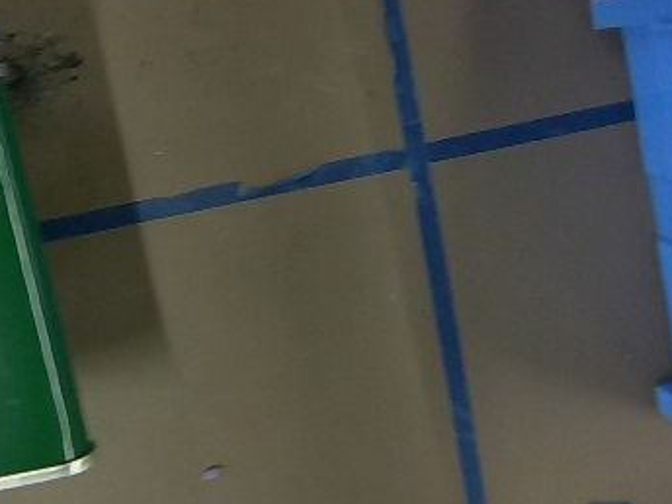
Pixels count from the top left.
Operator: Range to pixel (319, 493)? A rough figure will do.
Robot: Roughly 45 cm.
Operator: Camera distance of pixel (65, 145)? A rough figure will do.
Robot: Approximately 39 cm.
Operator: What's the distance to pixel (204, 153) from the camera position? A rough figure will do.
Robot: That's 41 cm.
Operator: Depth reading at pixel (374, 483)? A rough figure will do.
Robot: About 46 cm from the camera.
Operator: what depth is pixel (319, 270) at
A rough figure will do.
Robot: It's about 43 cm away.
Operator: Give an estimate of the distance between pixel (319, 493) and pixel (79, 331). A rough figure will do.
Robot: Roughly 14 cm.
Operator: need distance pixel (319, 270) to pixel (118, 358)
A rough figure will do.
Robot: About 10 cm.
